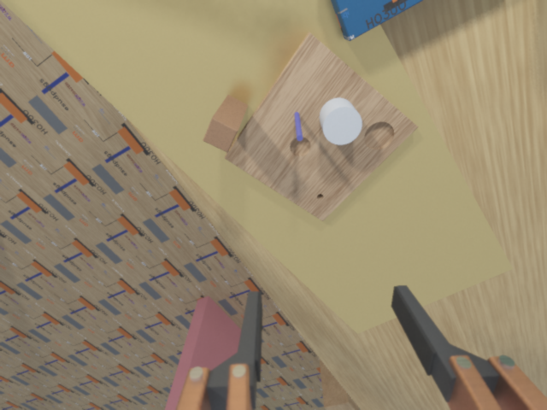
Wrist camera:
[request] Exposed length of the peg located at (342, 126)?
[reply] 3.2 cm.
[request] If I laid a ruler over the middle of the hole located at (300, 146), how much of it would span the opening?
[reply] 2.2 cm.
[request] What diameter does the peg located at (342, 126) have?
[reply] 3.4 cm.
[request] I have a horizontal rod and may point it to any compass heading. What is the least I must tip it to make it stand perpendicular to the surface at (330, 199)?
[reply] 90°.
